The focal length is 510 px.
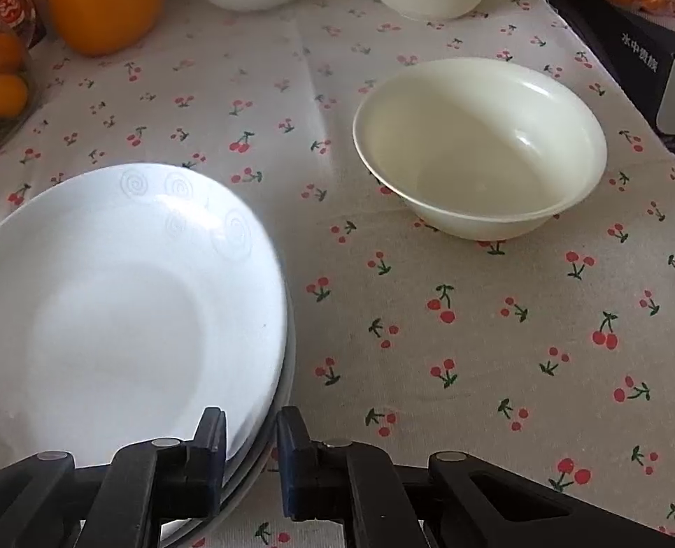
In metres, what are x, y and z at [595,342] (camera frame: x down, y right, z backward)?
(0.028, 0.113, -0.206)

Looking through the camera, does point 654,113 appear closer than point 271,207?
No

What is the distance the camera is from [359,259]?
0.241 metres

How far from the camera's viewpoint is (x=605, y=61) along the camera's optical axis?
1.850 feet

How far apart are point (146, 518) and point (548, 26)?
1.276ft

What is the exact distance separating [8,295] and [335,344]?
0.156 m

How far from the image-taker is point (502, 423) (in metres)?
0.193

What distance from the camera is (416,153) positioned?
0.870 ft

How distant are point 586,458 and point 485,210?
0.409 ft

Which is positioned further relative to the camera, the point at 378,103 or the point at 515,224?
the point at 378,103

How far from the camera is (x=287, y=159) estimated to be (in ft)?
0.928

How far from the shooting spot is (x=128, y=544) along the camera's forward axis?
2.26 inches

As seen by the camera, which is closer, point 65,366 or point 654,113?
point 65,366

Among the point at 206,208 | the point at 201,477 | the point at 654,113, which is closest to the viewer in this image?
the point at 201,477

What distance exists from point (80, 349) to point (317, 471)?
15.1 centimetres

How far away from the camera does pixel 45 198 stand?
218 mm

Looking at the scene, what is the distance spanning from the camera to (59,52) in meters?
0.387

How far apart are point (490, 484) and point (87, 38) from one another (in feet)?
1.362

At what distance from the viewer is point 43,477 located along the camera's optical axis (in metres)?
0.071

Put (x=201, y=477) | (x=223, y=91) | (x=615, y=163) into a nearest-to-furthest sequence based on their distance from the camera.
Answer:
(x=201, y=477)
(x=615, y=163)
(x=223, y=91)

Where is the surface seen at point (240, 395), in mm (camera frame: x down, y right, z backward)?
(38, -30, -159)

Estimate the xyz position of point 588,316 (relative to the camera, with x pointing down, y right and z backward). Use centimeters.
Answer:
(1.8, 11.3, -21.3)

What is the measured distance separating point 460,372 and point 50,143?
0.997 feet
